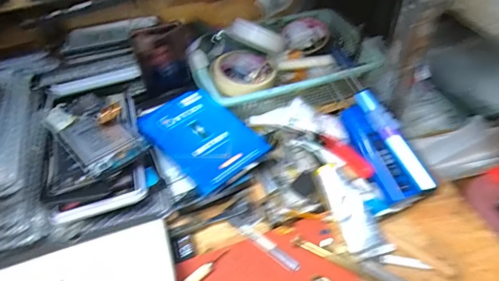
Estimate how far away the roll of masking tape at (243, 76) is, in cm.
53.1
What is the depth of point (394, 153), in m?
0.419
